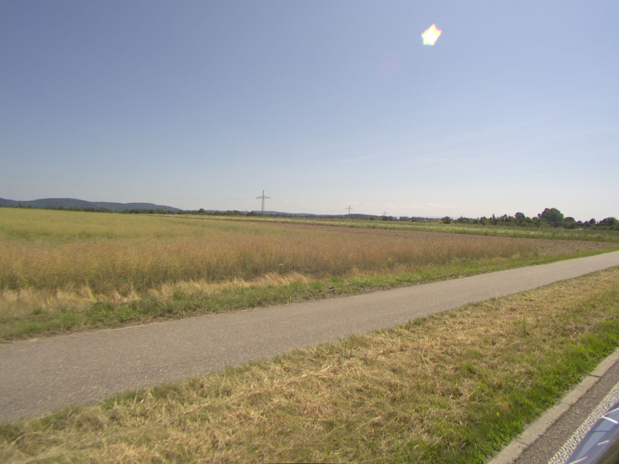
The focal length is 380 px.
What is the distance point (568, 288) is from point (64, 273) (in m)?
13.0

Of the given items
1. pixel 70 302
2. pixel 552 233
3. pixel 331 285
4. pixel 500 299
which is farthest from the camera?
pixel 552 233

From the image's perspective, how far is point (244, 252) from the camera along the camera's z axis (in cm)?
1131

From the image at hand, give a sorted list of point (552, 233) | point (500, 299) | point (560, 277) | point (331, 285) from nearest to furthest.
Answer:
point (500, 299) → point (331, 285) → point (560, 277) → point (552, 233)

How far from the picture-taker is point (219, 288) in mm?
9551

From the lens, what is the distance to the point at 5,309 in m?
6.81

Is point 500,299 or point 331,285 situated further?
point 331,285

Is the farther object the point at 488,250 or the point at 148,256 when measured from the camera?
the point at 488,250

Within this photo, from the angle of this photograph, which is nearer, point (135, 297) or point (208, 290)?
point (135, 297)

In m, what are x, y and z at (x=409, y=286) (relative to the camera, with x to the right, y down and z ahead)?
(3.12, 1.63, 12.02)

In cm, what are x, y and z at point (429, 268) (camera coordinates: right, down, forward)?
(444, 131, 1428)

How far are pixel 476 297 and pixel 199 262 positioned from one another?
724 cm

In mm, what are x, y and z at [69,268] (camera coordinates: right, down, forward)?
(-5171, 760, 8229)

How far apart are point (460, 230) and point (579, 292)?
67057mm

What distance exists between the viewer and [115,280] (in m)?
8.55

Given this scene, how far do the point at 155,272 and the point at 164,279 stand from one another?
351 millimetres

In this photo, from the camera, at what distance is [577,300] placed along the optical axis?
8.12 meters

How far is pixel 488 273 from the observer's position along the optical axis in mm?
15673

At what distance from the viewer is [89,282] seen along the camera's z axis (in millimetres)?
7975

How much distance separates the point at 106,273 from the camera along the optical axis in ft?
29.3

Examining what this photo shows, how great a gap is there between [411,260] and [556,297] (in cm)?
669

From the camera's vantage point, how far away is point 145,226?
2508cm

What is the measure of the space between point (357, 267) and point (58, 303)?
8769 mm
